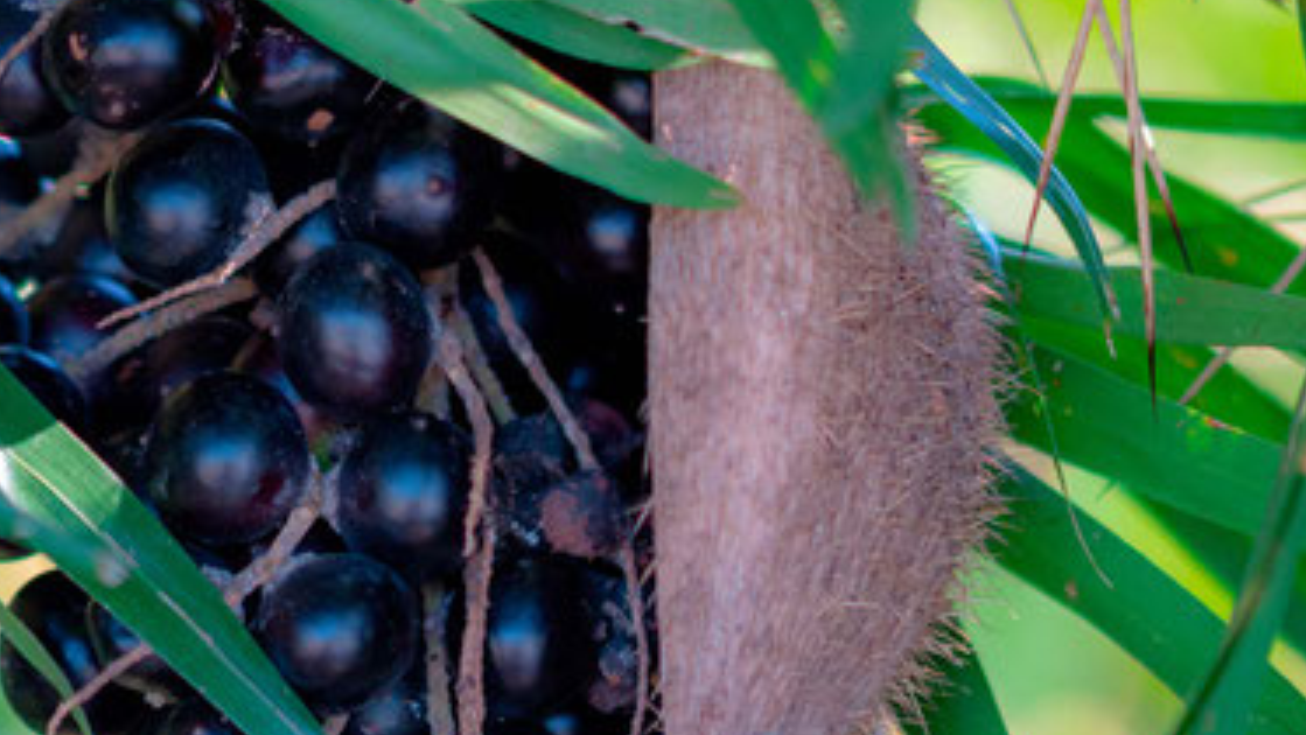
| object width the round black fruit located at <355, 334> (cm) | 2 |
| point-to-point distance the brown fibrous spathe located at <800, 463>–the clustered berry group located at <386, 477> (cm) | 4 |
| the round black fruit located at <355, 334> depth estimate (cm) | 29 |
